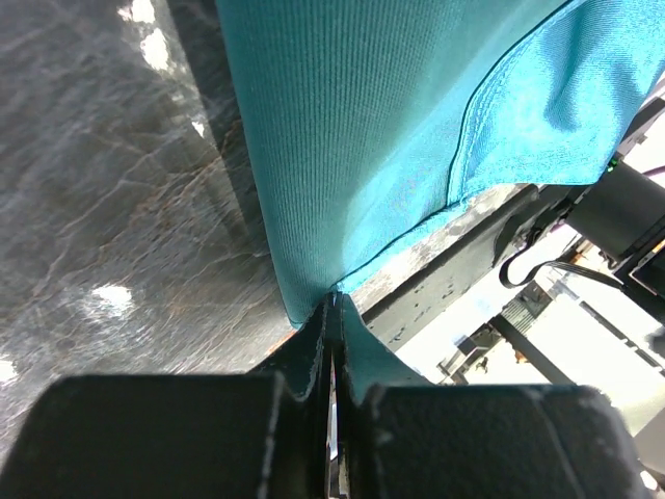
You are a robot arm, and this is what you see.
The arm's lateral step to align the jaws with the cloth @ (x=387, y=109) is 1.3 cm right.
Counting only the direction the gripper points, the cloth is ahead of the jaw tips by 0.6 cm.
